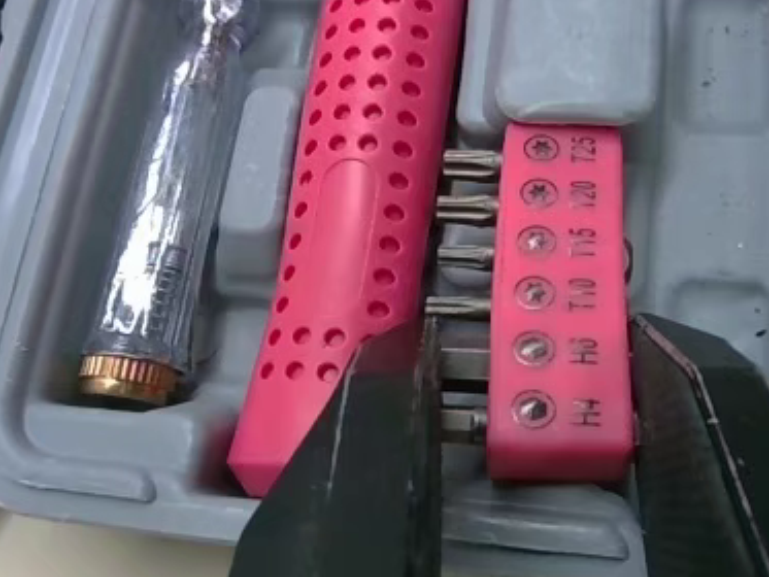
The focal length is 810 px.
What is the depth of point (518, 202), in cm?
10.3
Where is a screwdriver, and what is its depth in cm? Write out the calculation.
Pixel: (141, 345)
Edge pixels: (146, 127), (230, 149)
Apparent span = sqrt((230 - 146)^2 + (149 - 127)^2) = 87 px
True span: about 1.3 cm
Distance = focal length * true span / apparent span = 810 * 1.3 / 87 = 12.1 cm
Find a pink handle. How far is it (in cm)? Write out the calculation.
Pixel: (392, 7)
Edge pixels: (296, 162), (433, 190)
Apparent span = sqrt((433 - 296)^2 + (190 - 162)^2) = 140 px
True span: about 2.0 cm
Distance = focal length * true span / apparent span = 810 * 2.0 / 140 = 11.6 cm
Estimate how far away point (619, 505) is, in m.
0.09
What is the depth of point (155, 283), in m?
0.11
